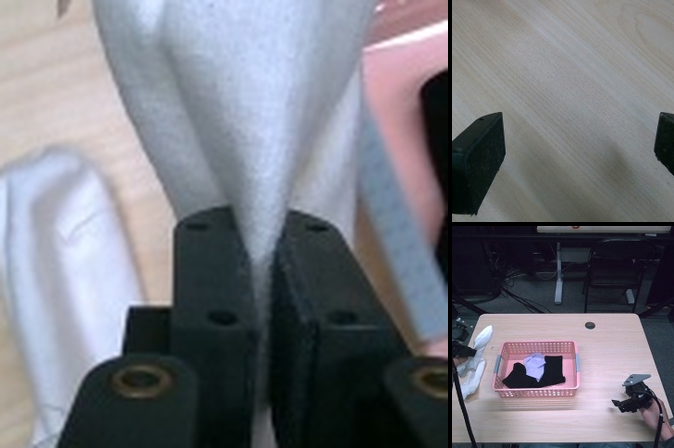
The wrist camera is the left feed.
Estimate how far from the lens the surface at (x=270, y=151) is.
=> 104 millimeters
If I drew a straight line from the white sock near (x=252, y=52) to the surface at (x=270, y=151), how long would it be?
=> 13 millimeters
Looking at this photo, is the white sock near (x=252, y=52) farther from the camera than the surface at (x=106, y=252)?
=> no
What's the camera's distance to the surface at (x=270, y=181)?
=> 105 millimeters
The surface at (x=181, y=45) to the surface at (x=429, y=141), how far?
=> 192 millimeters
